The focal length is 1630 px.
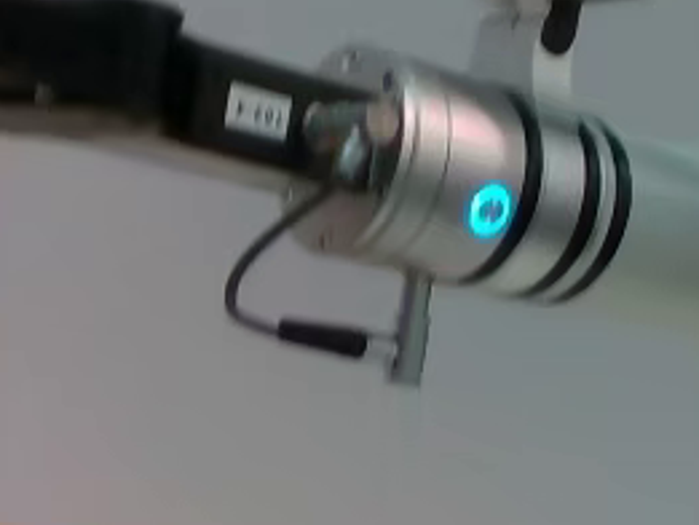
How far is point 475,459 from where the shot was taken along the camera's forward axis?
81.1cm

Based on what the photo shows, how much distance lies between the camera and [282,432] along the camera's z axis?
0.83m

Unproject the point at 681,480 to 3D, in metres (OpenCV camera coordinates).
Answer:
(0.163, 0.107, 0.790)

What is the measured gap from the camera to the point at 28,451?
86.9 cm

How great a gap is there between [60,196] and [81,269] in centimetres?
4.0

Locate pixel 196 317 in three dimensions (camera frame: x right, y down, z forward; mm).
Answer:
(-79, 29, 847)

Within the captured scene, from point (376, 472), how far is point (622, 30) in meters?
0.25

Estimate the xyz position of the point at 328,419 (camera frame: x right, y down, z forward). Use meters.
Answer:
(-0.011, 0.080, 0.829)

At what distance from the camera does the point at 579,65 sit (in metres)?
0.80

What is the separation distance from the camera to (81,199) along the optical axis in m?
0.86

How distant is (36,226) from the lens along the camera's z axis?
34.20 inches

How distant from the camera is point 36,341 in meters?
0.87

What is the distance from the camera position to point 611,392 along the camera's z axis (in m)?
0.80

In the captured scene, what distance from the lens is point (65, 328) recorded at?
86.5 centimetres

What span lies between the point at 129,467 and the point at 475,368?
191mm

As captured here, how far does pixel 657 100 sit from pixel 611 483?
0.620 ft
